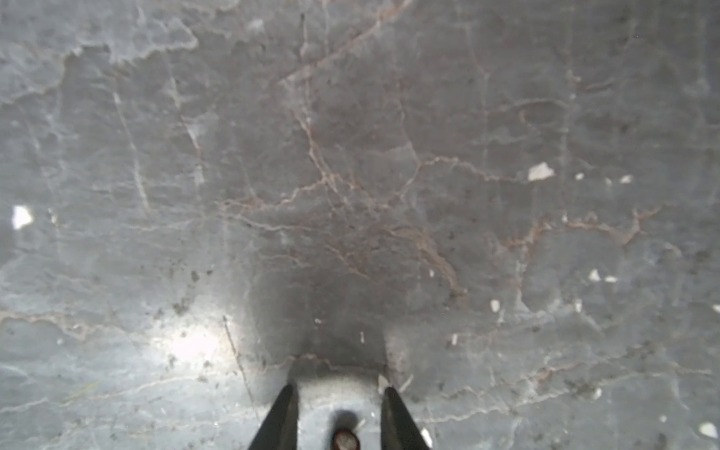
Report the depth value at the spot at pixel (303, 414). It's 96 millimeters away.
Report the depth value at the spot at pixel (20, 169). It's 69 millimeters away.
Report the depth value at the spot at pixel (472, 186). It's 85 millimeters away.
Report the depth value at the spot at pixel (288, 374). It's 92 millimeters away.
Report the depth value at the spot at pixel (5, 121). It's 66 millimeters away.
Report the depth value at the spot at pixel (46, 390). It's 83 millimeters away.
